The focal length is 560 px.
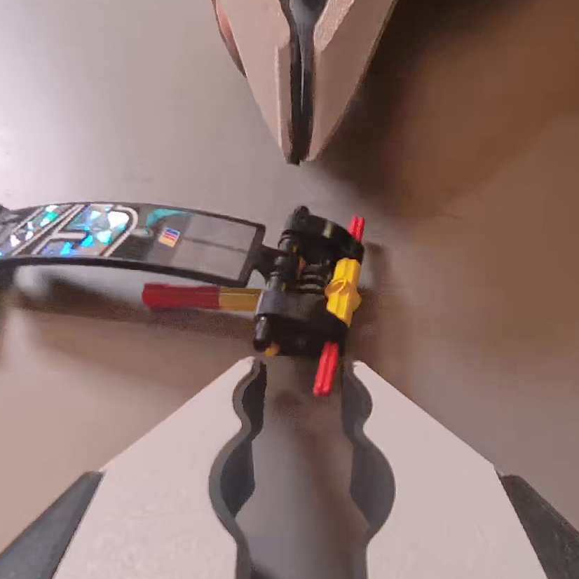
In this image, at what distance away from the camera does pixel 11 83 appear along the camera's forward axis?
229 mm

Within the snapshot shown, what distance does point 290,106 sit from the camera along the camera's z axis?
6.13 inches

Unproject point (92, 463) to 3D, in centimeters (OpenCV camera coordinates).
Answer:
(-5.6, 5.0, 15.3)

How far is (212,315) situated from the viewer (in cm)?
17.8

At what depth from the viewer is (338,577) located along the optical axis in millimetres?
135

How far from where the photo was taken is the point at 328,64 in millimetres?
153

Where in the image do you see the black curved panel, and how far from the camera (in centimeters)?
[113,242], 15.6 centimeters

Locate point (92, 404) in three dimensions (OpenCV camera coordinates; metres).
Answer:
(-0.058, 0.035, 0.163)

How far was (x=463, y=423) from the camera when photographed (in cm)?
15.8

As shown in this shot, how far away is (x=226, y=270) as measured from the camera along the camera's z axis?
149mm

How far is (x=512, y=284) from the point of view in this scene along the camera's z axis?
182 mm
